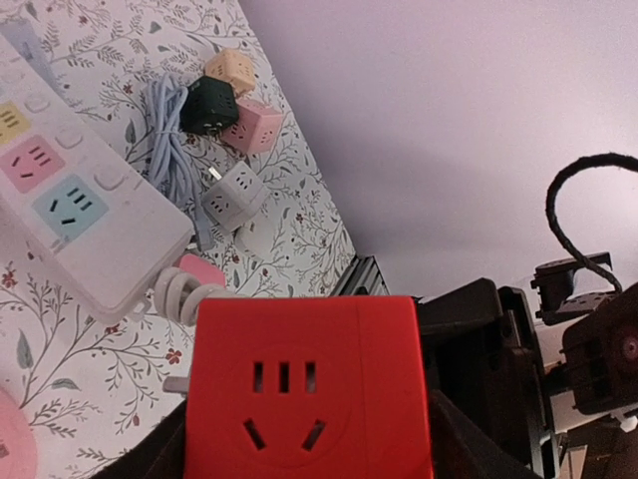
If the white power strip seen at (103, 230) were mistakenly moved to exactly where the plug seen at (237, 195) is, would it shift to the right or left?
right

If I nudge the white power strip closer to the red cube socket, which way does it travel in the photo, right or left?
right

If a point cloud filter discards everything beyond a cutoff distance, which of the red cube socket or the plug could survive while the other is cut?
the red cube socket

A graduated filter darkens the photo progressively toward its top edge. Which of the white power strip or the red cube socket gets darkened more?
the white power strip

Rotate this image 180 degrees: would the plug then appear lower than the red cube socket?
yes

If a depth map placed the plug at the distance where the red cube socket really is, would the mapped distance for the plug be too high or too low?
too low

